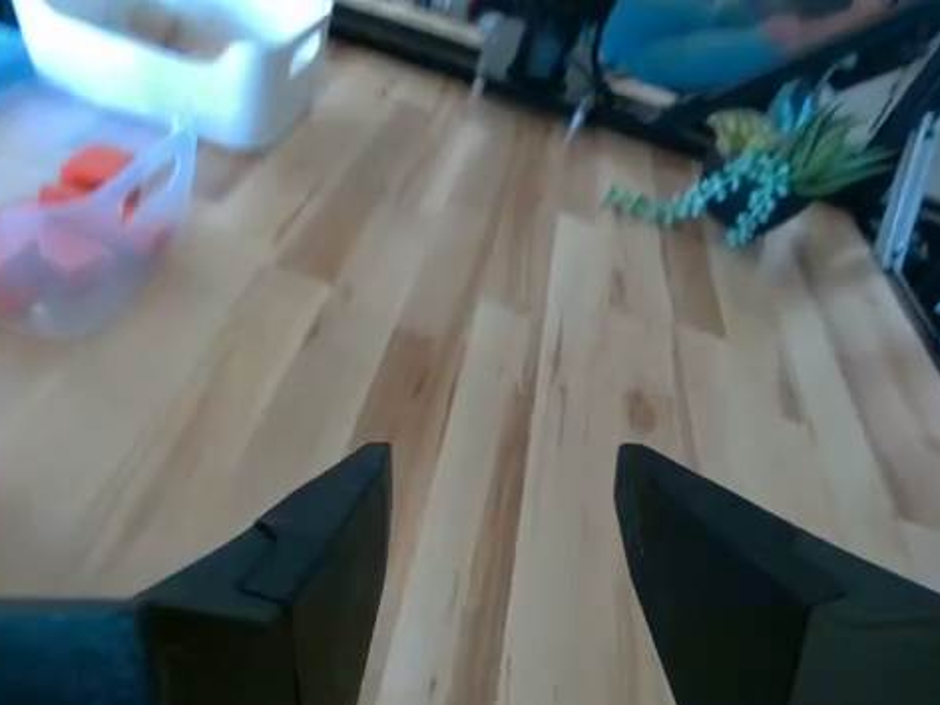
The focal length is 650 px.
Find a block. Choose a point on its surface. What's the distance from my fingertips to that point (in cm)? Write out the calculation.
Where the fingertips would meet: at (516, 477), depth ≈ 11.0 cm
Block: at (100, 160), depth ≈ 35.9 cm
Ahead = object depth − fingertip depth = 35.9 − 11.0 = 24.9 cm
Right of the fingertips ≈ -21.0 cm
Down from the fingertips ≈ -13.4 cm
Distance = √(ahead² + right² + down²) = √(24.9² + (-21.0)² + (-13.4)²) = 35.2 cm
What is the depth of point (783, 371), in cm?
43.8
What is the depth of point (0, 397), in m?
0.28
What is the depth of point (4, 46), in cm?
42.4
